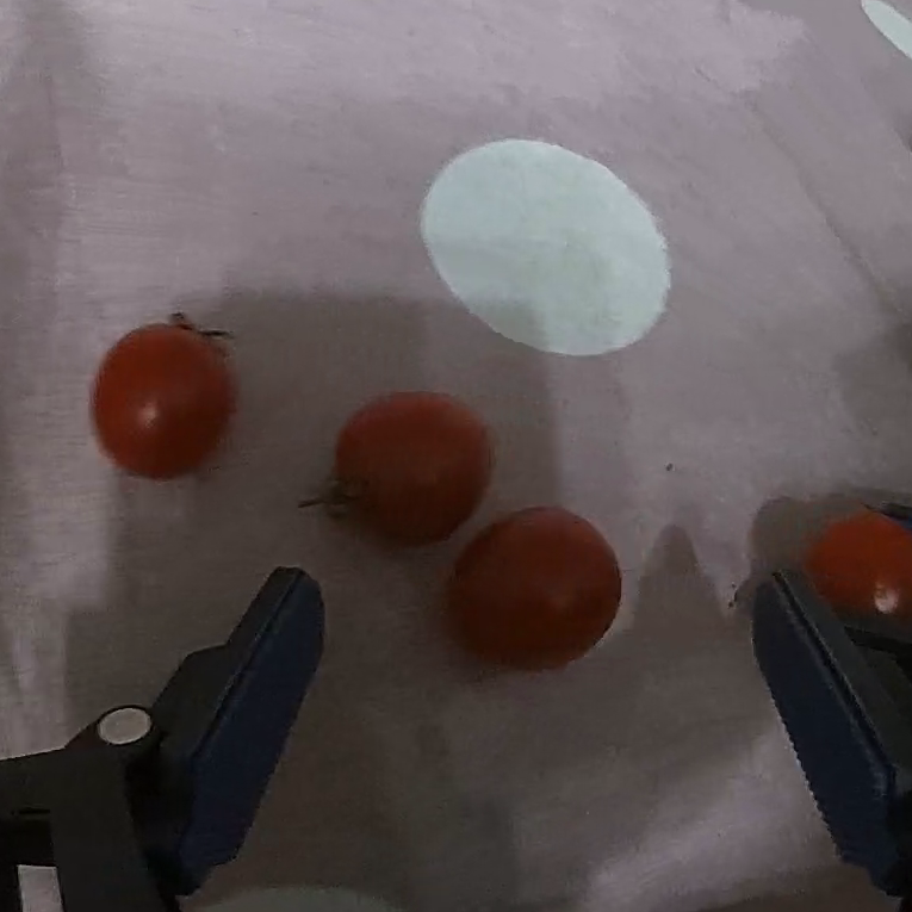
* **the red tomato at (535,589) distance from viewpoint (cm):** 12
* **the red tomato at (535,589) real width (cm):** 3
